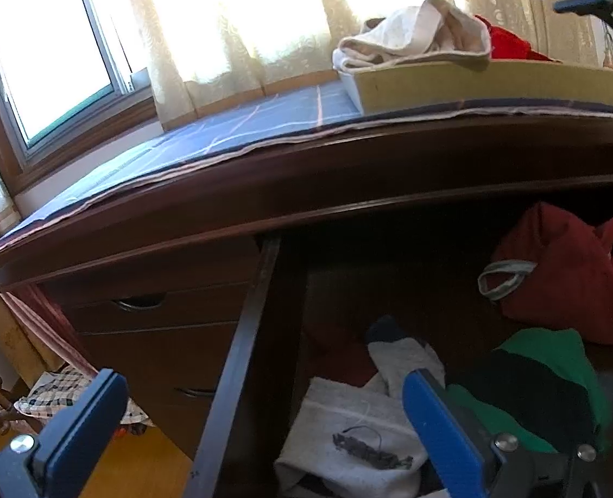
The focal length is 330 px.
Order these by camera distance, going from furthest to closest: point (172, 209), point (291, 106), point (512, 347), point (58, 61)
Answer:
point (58, 61), point (291, 106), point (172, 209), point (512, 347)

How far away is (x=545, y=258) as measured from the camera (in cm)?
20.4

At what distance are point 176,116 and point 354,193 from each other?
27.89 inches

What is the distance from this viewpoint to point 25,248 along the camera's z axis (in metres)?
0.246

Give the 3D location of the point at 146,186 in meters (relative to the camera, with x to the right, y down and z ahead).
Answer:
(-0.112, -0.047, 0.214)

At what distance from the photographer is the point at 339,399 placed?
162 millimetres

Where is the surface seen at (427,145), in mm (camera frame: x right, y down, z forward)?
(74, -63, 185)

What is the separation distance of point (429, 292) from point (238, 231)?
0.172 m

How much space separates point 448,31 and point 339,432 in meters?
0.256

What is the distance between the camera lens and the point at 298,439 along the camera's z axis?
14.9cm

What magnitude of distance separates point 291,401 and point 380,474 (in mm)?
88

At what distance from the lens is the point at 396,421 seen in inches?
5.76

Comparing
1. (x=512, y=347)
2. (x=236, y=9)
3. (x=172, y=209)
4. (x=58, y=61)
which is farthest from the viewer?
(x=58, y=61)

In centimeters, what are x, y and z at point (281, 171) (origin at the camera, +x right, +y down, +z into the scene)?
(-1.5, -4.8, 20.1)

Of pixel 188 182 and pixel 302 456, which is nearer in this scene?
pixel 302 456

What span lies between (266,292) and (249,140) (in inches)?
4.19

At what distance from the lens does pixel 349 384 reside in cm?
17.3

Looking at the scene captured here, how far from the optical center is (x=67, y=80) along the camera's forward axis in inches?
31.40

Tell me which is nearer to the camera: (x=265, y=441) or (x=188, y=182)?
(x=265, y=441)

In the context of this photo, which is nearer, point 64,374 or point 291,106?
point 291,106

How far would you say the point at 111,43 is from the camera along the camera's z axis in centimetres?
72.2

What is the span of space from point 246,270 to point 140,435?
92.0 cm

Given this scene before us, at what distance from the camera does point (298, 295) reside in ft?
0.928
